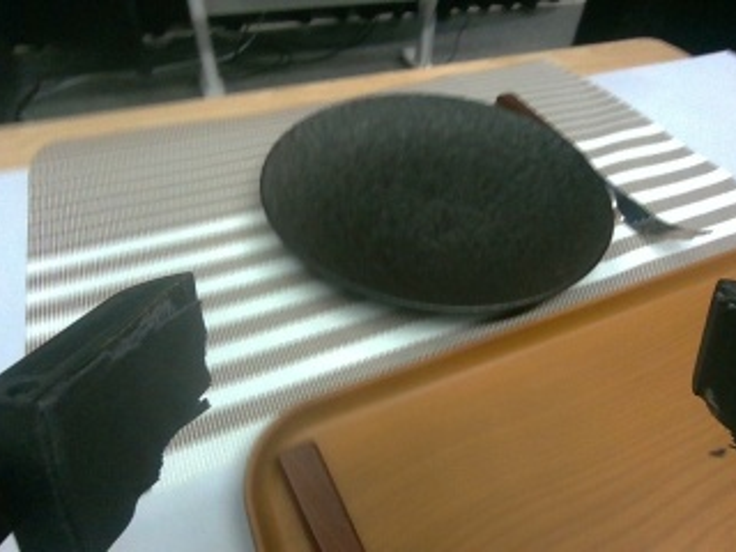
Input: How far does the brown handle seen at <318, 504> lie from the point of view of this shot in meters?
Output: around 0.187 meters
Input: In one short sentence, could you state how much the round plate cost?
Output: The price of the plate cannot be determined from the photograph.
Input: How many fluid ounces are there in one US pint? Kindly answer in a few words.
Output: 16 US fluid ounces
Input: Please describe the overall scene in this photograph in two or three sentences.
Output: A dark round plate rests on a striped placemat, with a brown-handled fork beside it. In the foreground is an orange-brown wooden tray with a dark brown strip-like object on it. Black gripper fingers are visible at the left and right edges of the image.
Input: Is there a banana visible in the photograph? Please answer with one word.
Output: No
